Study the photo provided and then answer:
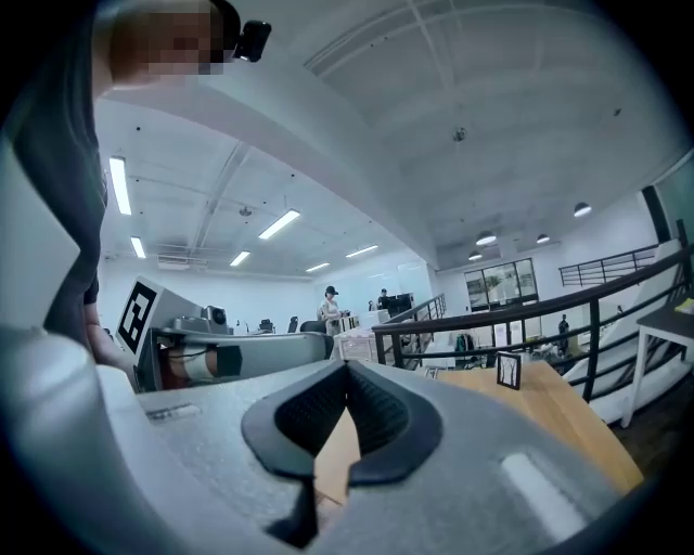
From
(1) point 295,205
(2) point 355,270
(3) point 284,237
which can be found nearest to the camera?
(1) point 295,205

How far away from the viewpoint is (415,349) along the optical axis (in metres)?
2.06

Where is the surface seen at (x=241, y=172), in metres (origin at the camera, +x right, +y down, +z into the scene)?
(-1.811, -1.751, 2.180)

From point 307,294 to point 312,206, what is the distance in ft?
12.07

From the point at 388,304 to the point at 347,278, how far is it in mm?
2689

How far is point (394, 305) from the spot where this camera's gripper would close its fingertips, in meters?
3.94

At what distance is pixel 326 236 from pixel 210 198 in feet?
11.45

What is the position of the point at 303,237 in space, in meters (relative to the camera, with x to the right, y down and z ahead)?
(-1.493, -1.268, 5.089)

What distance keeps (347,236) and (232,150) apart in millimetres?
4247

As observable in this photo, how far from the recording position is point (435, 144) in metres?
2.19

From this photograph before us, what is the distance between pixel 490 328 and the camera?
224.70 inches

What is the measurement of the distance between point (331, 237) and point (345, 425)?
17.525 ft

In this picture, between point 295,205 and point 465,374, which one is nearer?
point 465,374

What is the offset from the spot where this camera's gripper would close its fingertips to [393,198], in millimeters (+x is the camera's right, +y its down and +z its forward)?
(603, -1128, 1975)

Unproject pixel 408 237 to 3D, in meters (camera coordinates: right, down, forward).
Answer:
(0.971, -0.652, 2.586)

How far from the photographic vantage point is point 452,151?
2292 millimetres

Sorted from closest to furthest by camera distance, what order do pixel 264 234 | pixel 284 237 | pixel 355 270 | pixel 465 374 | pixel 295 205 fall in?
pixel 465 374, pixel 264 234, pixel 295 205, pixel 284 237, pixel 355 270

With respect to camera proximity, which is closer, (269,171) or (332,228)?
(269,171)

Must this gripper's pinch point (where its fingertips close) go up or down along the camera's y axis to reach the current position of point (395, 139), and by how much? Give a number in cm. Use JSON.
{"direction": "up", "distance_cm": 224.8}

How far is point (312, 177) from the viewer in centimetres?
106.4

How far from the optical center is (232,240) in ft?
13.71

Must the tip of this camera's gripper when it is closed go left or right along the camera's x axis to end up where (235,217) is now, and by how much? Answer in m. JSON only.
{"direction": "left", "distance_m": 2.651}

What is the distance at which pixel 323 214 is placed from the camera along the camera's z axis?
407.1cm

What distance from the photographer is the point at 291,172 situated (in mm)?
2534

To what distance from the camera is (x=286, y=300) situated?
6039 mm

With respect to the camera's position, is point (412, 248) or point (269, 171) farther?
point (412, 248)

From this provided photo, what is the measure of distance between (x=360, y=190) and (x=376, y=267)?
463.1 centimetres
